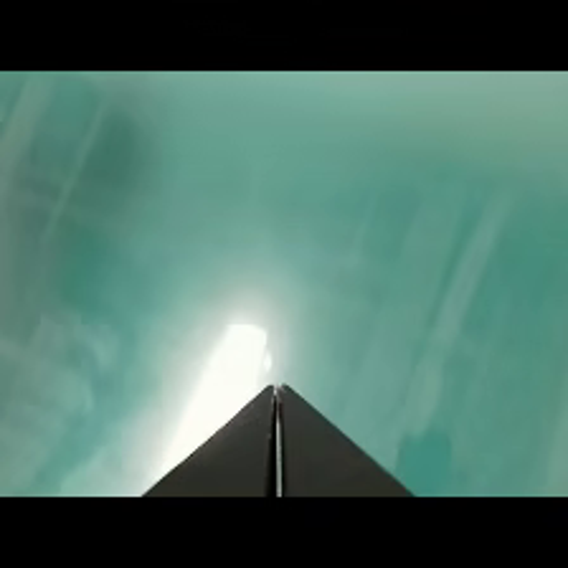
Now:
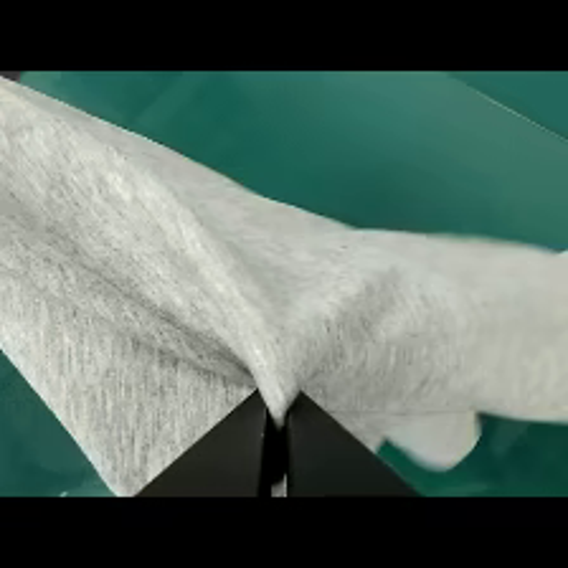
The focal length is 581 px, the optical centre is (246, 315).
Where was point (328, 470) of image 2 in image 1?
on the gripper
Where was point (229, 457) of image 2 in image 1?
on the gripper
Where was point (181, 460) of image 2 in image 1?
on the gripper
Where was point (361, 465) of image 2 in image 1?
on the gripper
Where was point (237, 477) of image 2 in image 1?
on the gripper
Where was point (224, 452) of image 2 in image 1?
on the gripper
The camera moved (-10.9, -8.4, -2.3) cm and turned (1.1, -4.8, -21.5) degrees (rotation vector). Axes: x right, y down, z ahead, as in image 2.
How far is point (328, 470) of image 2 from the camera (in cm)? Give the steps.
In image 1: it moves with the camera, so can't triangulate
Estimated depth ≈ 11.3 cm
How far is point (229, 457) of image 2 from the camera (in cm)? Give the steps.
In image 1: it moves with the camera, so can't triangulate
Estimated depth ≈ 11.9 cm
